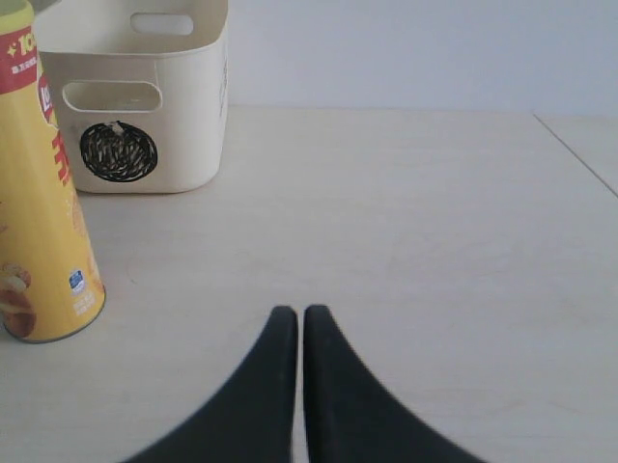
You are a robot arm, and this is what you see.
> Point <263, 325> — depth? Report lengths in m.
0.345
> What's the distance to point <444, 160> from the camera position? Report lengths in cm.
56.1
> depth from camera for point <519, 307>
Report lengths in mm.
371
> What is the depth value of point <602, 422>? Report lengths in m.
0.294
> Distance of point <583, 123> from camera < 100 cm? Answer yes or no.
Yes
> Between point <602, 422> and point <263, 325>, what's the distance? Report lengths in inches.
8.8
